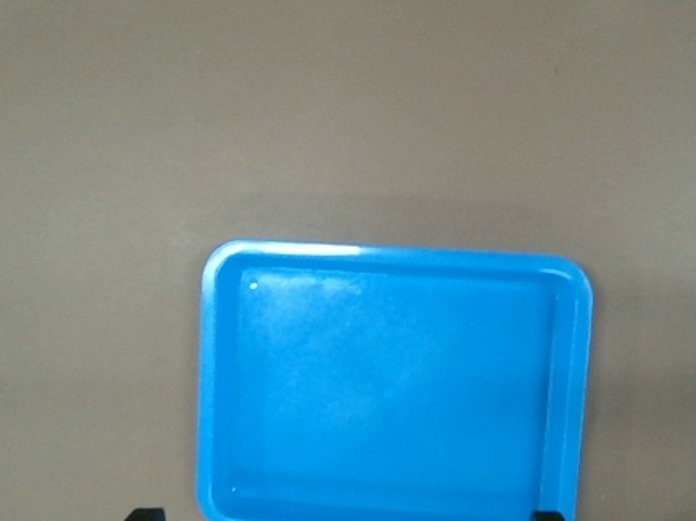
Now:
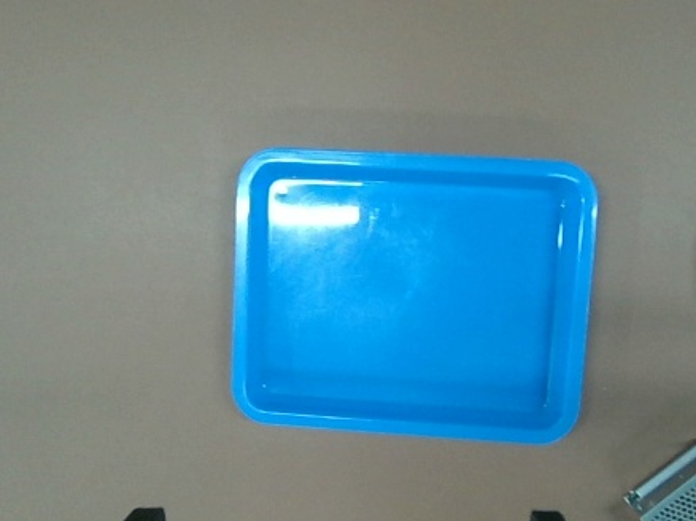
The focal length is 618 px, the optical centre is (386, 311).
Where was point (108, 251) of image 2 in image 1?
[69, 342]
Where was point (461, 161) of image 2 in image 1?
[444, 255]
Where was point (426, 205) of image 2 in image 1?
[408, 298]
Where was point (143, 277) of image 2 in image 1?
[105, 370]
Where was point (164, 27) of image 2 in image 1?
[129, 107]
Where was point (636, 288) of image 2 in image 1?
[637, 389]
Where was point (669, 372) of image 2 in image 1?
[674, 481]
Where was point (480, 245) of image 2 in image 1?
[466, 341]
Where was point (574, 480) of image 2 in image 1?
out of view
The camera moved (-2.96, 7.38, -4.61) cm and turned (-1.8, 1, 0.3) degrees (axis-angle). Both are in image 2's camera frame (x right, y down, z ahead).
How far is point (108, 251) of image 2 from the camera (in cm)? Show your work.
Match in image 1: (69, 342)
Lens distortion: small
Corrected for the turn = (69, 342) rotated by (1.8, -1, -0.3) degrees = (56, 324)
Shift in y = 324 - 251 = 73 px
Pixels from centre = 324 - 311 = 13 px
Depth = (focal length × move down - pixels from centre × move ahead) / shift = (618 × 7.38 - 13 × (-4.61)) / 73 = (4560.84 - (-59.93)) / 73 = 4620.77 / 73 = 63.3 cm
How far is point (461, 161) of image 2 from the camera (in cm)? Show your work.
Match in image 1: (444, 255)
Lens distortion: small
Corrected for the turn = (444, 255) rotated by (1.8, -1, -0.3) degrees = (433, 235)
Shift in y = 235 - 161 = 74 px
Pixels from centre = 235 - 311 = -76 px
Depth = (focal length × move down - pixels from centre × move ahead) / shift = (618 × 7.38 - (-76) × (-4.61)) / 74 = (4560.84 - 350.36) / 74 = 4210.48 / 74 = 56.9 cm
